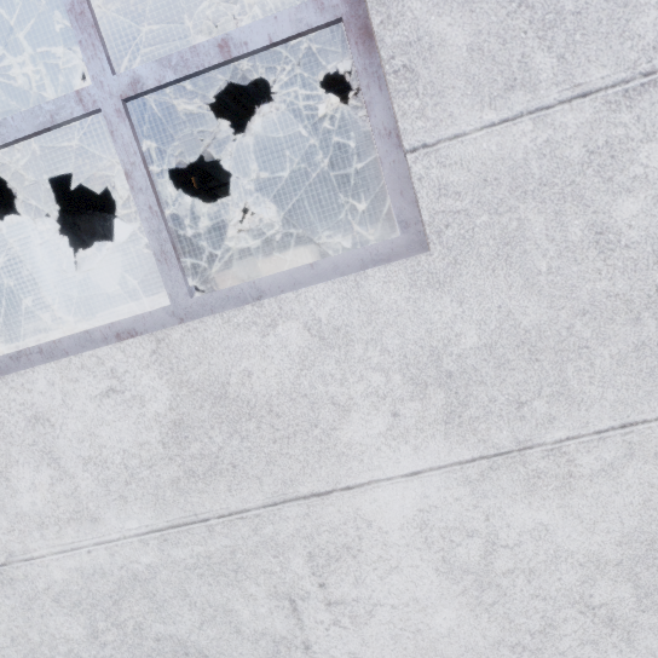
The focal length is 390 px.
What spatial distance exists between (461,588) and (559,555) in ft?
1.58

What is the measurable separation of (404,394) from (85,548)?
1.83 metres

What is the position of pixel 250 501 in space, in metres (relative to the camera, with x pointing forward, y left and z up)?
(1.92, 0.37, -0.83)

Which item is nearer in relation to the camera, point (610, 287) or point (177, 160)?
point (610, 287)

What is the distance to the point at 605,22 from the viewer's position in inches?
54.0

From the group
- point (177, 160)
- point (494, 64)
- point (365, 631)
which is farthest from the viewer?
point (177, 160)

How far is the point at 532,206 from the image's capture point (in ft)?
4.99

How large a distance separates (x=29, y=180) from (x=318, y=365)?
978cm

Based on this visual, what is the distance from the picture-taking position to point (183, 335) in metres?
1.79

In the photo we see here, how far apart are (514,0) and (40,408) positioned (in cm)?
270

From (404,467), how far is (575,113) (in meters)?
1.63

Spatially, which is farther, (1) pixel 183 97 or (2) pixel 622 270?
(1) pixel 183 97

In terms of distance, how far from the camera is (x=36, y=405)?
1.94 meters

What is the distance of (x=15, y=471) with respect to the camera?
6.64 feet

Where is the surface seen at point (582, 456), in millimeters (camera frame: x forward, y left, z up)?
(1699, -1124, -561)

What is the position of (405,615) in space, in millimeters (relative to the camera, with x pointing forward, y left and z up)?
(1947, -383, -1407)

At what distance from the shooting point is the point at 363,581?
1.94 metres

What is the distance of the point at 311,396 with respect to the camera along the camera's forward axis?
5.84 feet

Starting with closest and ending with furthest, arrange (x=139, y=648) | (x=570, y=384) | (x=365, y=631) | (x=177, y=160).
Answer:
(x=570, y=384) → (x=365, y=631) → (x=139, y=648) → (x=177, y=160)

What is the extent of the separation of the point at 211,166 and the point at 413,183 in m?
11.1

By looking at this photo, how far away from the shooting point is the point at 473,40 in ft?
4.69

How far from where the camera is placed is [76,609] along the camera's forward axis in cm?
215

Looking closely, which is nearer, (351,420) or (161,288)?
(351,420)
